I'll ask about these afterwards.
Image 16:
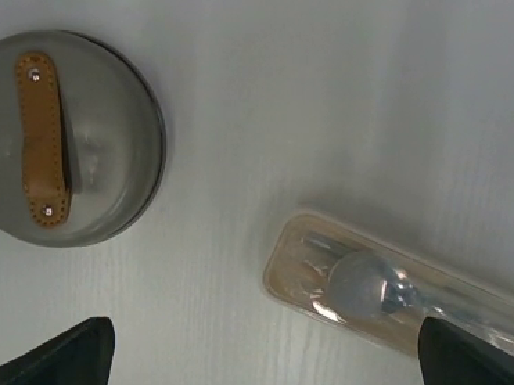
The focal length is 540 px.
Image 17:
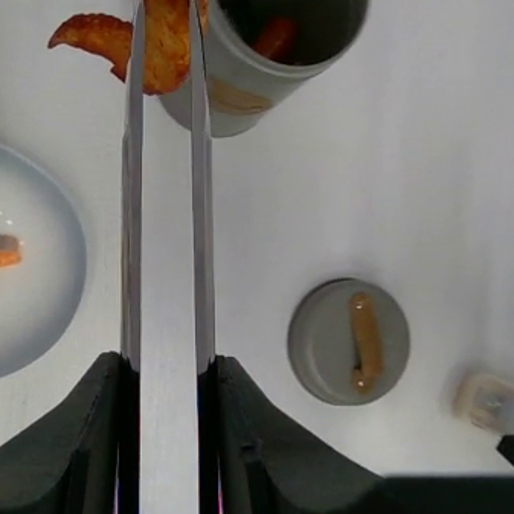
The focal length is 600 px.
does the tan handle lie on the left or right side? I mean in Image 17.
right
